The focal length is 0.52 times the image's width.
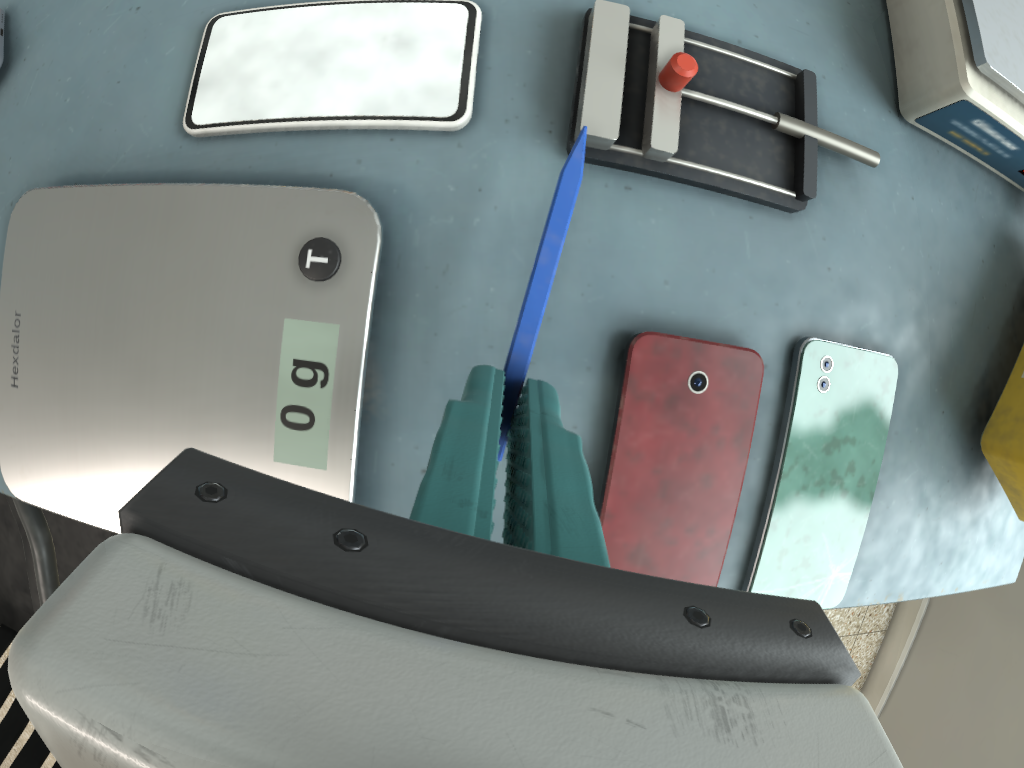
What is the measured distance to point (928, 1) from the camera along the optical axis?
177 mm

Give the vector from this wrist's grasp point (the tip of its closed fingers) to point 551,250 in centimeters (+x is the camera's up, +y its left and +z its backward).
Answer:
(5.3, -1.6, 0.5)

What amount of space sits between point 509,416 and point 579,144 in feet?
0.330

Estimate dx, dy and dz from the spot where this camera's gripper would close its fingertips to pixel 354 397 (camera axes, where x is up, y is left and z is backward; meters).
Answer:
(0.002, 0.061, -0.021)

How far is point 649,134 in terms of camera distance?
202 mm

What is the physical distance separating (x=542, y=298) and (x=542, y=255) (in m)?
0.015

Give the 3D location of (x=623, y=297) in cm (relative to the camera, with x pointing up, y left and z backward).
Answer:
(3.8, -4.9, -22.7)

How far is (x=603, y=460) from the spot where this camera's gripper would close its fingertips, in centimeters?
7.1

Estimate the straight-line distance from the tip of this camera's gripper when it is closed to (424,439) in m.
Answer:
0.059

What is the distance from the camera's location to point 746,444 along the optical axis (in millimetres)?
227

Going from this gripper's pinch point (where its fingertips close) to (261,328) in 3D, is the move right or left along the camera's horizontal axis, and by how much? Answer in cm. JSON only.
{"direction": "left", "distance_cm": 10.1}

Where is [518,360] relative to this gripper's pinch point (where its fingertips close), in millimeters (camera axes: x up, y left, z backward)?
(15, -4, 2)

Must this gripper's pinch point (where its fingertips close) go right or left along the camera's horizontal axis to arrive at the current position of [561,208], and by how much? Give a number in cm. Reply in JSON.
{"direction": "right", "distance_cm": 1.9}

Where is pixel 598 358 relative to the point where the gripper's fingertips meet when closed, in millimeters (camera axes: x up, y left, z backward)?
(18, -40, -44)

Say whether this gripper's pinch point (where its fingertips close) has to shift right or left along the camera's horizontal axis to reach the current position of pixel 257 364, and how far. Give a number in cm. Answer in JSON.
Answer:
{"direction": "left", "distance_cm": 10.3}

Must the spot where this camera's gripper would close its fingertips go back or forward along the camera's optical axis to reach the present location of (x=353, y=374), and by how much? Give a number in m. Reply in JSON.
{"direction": "forward", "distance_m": 0.020}

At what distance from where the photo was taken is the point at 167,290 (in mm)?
196

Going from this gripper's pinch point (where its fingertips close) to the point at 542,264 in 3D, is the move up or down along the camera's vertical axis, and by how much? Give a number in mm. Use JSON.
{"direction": "up", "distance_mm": 48}

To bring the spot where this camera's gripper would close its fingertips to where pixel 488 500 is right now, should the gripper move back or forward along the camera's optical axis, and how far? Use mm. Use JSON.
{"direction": "back", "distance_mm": 81}
